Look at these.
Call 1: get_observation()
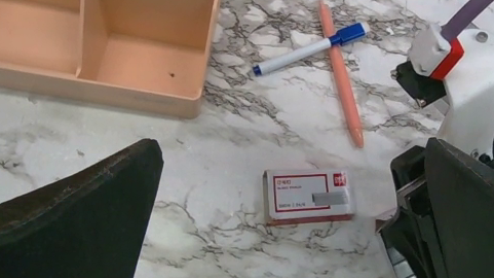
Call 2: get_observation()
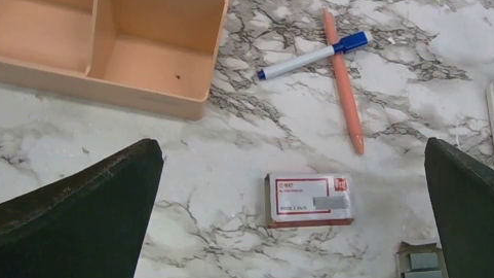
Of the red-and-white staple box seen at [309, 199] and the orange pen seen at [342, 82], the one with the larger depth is the orange pen.
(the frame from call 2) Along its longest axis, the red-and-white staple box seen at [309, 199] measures 2.7 in.
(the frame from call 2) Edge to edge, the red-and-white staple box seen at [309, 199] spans 1.5 in.
